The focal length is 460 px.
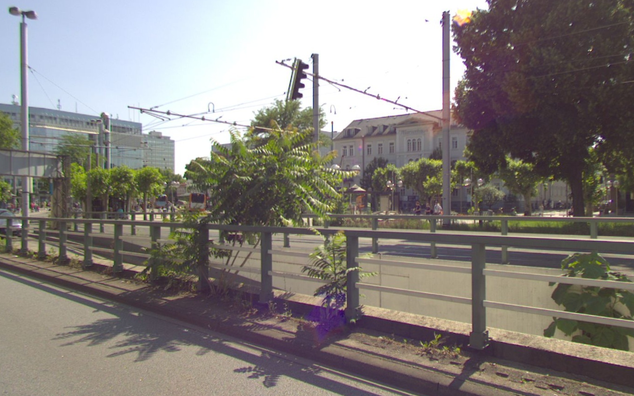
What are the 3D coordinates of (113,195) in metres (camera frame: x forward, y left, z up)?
(46.84, 20.38, 0.23)

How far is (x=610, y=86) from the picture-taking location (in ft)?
59.2

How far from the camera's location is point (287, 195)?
692 cm

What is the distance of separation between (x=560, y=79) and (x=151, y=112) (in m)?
17.0

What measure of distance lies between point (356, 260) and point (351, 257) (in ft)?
0.46

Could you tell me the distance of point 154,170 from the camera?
45.6 meters

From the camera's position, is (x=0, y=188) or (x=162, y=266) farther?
(x=0, y=188)

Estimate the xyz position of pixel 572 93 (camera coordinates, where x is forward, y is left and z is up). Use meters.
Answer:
(18.59, -10.45, 4.17)

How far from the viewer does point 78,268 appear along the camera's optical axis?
997 centimetres

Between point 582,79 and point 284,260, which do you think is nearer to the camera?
point 284,260

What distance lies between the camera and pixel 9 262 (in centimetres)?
1186

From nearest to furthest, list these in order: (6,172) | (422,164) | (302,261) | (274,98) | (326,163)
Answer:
1. (326,163)
2. (302,261)
3. (6,172)
4. (422,164)
5. (274,98)

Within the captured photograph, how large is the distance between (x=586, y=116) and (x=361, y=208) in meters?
13.0

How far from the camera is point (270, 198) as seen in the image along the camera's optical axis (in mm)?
7515

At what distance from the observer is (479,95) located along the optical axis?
76.6 feet

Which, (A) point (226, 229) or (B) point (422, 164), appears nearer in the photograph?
(A) point (226, 229)

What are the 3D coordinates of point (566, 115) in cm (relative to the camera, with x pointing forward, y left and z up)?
(1919, -1053, 340)

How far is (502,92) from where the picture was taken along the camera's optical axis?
21.4 meters

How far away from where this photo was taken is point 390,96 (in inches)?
688

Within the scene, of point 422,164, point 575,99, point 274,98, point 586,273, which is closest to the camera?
point 586,273

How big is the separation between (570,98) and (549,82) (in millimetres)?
1912

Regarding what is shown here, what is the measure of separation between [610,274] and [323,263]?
6215 millimetres

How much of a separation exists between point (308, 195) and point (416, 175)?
50.6 metres
